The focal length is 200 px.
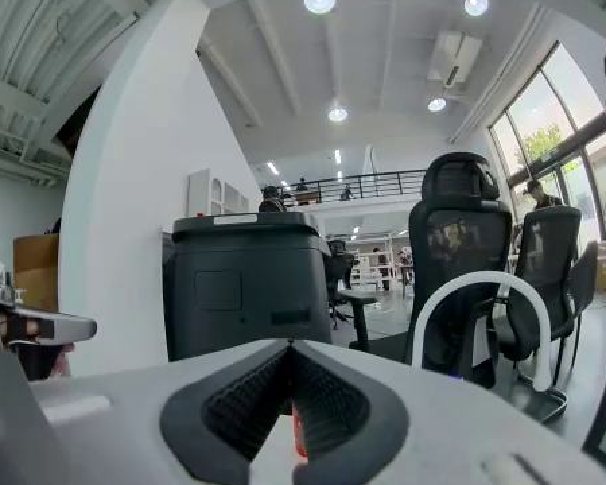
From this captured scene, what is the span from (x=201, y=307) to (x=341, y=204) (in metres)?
4.941

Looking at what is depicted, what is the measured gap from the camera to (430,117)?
182.04 inches

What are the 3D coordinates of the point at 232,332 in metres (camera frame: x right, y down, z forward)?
(-0.211, 0.270, 0.564)

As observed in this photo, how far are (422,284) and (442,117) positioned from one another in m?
6.393

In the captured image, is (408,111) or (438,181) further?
(408,111)

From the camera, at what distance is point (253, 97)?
467.9 centimetres

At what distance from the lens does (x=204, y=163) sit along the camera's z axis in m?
2.044

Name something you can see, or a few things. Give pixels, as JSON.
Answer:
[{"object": "red bottle", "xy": [298, 430]}]

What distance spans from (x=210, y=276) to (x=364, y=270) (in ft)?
17.292

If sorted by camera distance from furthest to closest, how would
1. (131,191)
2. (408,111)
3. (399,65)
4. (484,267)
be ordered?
(408,111) > (399,65) > (484,267) > (131,191)

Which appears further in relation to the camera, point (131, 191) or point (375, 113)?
point (375, 113)

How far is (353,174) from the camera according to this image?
5.795m

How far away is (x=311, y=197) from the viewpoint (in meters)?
5.763

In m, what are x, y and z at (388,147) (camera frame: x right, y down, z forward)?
(2.388, -2.631, 5.178)

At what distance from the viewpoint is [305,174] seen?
6.070 meters

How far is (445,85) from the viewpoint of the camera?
3.282 meters

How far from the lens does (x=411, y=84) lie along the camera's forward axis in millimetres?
3848

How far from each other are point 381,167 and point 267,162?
3314 mm
